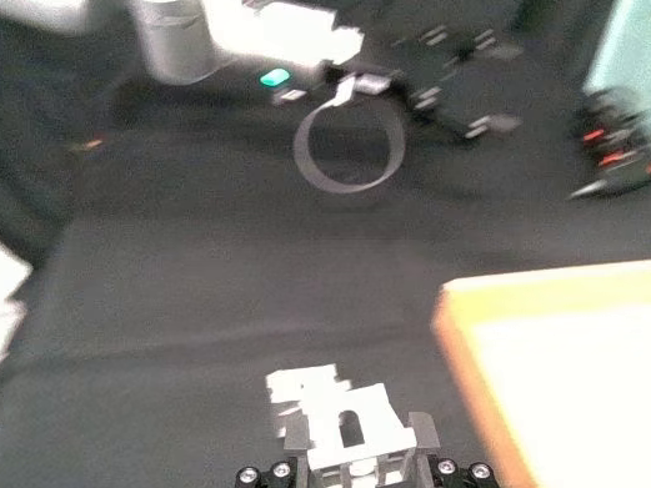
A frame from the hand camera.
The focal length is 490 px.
**How much further away from here is the spot at (625, 383) than the spot at (64, 447)?**
0.054 m

**Is the spot at (434, 115) less than 0.9 m from the camera?**
yes

**Am I right that the spot at (85, 412) is closer to the camera than the spot at (436, 330), or not?**
yes

**Depth of the spot at (79, 258) from the viewer?**
0.361 m

**What's the distance to the spot at (464, 114) from the camera position?**
0.367 m

